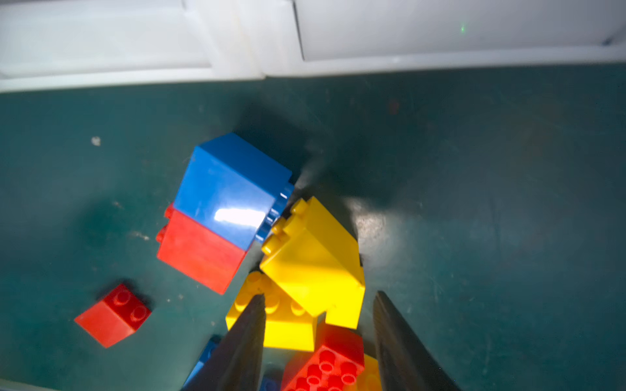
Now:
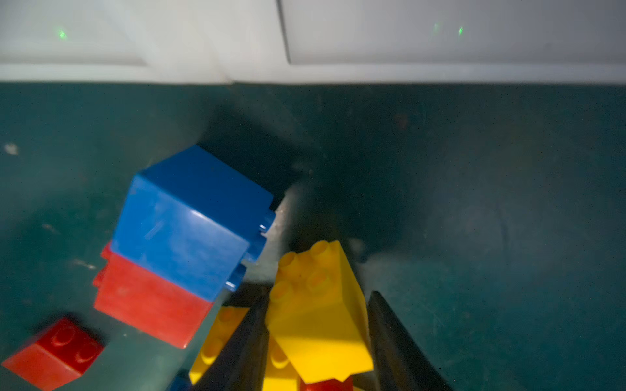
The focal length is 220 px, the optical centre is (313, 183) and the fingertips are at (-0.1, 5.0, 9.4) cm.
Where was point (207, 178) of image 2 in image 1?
[243, 153]
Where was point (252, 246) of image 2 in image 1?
[276, 203]
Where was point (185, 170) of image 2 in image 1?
[227, 146]
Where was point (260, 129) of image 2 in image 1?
[281, 117]
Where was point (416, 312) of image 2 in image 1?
[418, 279]
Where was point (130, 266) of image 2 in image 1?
[187, 221]
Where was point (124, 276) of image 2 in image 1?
[181, 230]
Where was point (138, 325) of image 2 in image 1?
[188, 272]
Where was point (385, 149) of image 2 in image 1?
[382, 130]
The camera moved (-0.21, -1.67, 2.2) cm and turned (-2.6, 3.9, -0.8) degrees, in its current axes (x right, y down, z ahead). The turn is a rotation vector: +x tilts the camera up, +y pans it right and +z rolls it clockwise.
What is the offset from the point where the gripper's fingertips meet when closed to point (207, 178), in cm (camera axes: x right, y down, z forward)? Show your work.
In image 1: (243, 153)
Lens distortion: small
Corrected for the turn = (243, 153) rotated by (2.6, -3.9, 0.8) degrees = (226, 141)
Disparity in y = 141 − 178 = -37 px
Pixels from centre = 141 − 183 = -42 px
Depth = (focal length × move down − pixels from centre × move ahead) ÷ disparity = (220 × (-1.67) − (-42) × 2.2) ÷ (-37) = (-367.4 − (-92.4)) ÷ (-37) = -275 ÷ (-37) = 7.4 cm
Right of the camera = (x − centre x) × depth ÷ focal length = (207 − 313) × 7.4 ÷ 220 = -3.6 cm
Down from the camera = (y − centre y) × depth ÷ focal length = (178 − 183) × 7.4 ÷ 220 = -0.2 cm
Offset = (right, down, depth) − fingertips = (-3.6, -0.2, 7.4) − (-0.1, 5.0, 9.4) = (-3.5, -5.2, -2.0) cm
Between the fingers? no
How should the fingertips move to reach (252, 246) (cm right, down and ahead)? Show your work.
In image 1: (276, 203)
Lens distortion: small
Corrected for the turn = (276, 203) rotated by (2.6, -3.9, 0.8) degrees = (260, 193)
Disparity in y = 193 − 246 = -53 px
Pixels from centre = 193 − 183 = 10 px
Depth = (focal length × move down − pixels from centre × move ahead) ÷ disparity = (220 × (-1.67) − 10 × 2.2) ÷ (-53) = (-367.4 − 22) ÷ (-53) = -389.4 ÷ (-53) = 7.3 cm
Right of the camera = (x − centre x) × depth ÷ focal length = (252 − 313) × 7.3 ÷ 220 = -2.0 cm
Down from the camera = (y − centre y) × depth ÷ focal length = (246 − 183) × 7.3 ÷ 220 = 2.1 cm
Offset = (right, down, depth) − fingertips = (-2.0, 2.1, 7.3) − (-0.1, 5.0, 9.4) = (-1.9, -2.9, -2.1) cm
Between the fingers? no
